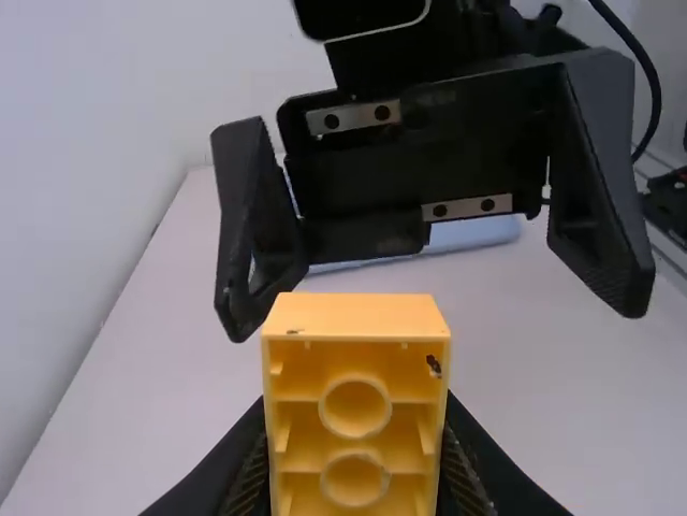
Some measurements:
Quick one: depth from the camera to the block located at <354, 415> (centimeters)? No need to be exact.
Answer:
7 cm
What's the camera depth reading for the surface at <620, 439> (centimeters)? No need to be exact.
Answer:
33 cm
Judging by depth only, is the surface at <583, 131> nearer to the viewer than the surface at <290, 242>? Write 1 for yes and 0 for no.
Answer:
1
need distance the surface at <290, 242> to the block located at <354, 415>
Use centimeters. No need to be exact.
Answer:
10 cm
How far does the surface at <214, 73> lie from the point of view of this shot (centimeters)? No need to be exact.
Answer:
80 cm
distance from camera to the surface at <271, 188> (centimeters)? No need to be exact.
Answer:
15 cm
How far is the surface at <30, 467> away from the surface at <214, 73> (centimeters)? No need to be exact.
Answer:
69 cm
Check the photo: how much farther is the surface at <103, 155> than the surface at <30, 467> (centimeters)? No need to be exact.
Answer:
25 cm
